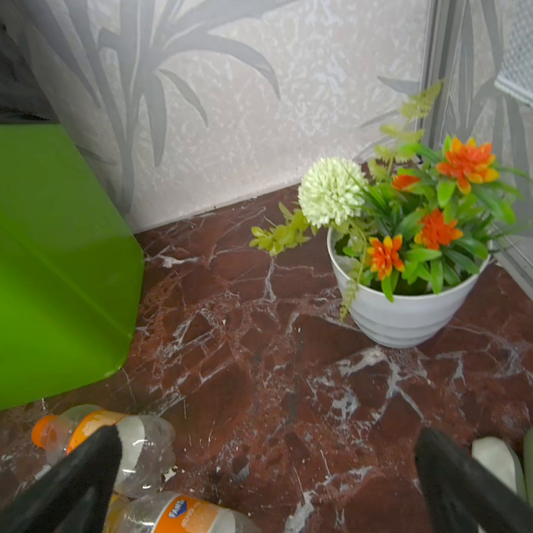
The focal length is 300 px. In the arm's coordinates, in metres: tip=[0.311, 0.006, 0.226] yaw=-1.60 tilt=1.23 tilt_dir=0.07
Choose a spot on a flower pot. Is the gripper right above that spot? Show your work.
Flower pot: pixel (402, 313)
Where the gripper would land: (333, 518)
Error right in the image ≈ 0.084 m
Error up in the image ≈ 0.112 m
Image right, in the arm's axes = (cos(yaw), sin(yaw)) = (cos(-1.60), sin(-1.60)) = (-0.029, -1.000)
Image up, in the arm's axes = (-sin(yaw), cos(yaw)) = (1.000, -0.029)
Move = error right * image right + error up * image up = 0.084 * (-0.029, -1.000) + 0.112 * (1.000, -0.029) = (0.110, -0.087) m
New position = tip + move = (0.311, 0.006) + (0.110, -0.087) = (0.421, -0.081) m
Length of the move = sqrt(0.110^2 + (-0.087)^2) = 0.140 m
Lined up (within 0.02 m)? 0.140 >= 0.02, so no
